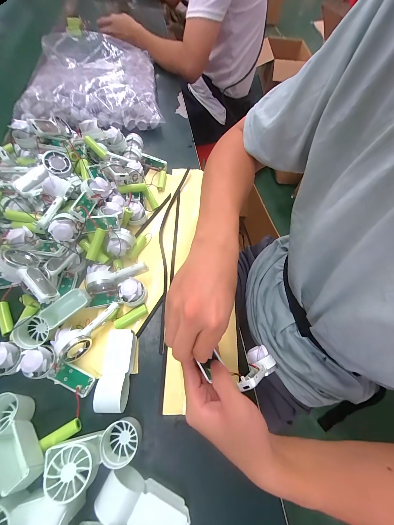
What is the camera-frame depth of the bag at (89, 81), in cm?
53.6
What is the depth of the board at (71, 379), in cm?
27.0
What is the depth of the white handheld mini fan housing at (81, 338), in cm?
28.5
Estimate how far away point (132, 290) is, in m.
0.299
